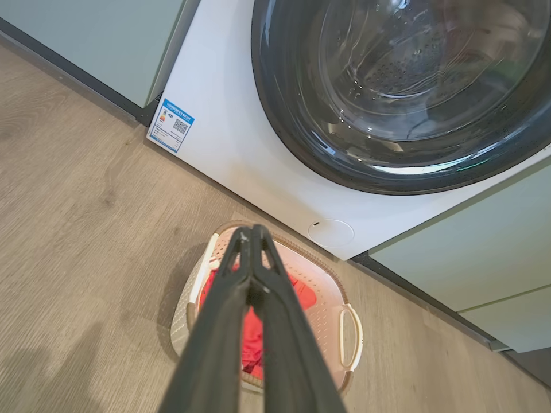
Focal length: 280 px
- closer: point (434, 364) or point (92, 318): point (92, 318)
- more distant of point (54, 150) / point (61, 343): point (54, 150)
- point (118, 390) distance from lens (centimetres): 38.5
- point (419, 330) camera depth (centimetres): 89.8
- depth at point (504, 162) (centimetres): 45.3
